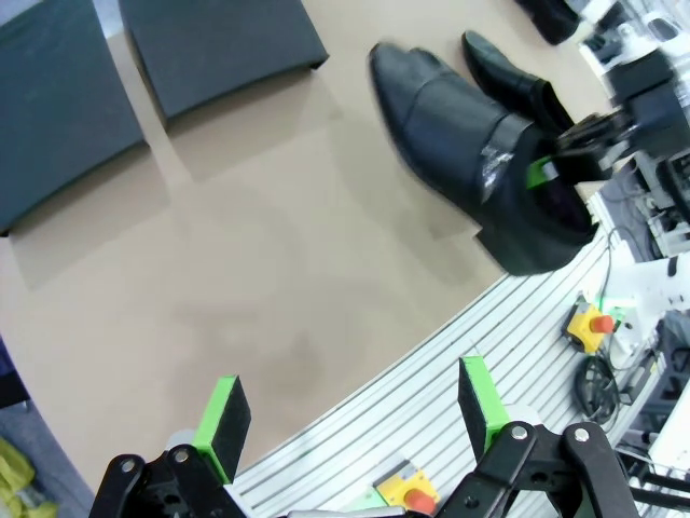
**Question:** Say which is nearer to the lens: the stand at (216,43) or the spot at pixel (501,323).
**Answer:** The stand at (216,43)

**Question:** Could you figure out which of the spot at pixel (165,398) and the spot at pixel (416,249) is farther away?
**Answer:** The spot at pixel (416,249)

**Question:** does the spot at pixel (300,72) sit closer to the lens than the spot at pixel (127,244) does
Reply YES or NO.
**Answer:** NO

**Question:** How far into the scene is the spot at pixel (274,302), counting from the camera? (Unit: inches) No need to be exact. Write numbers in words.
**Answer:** Eighteen inches

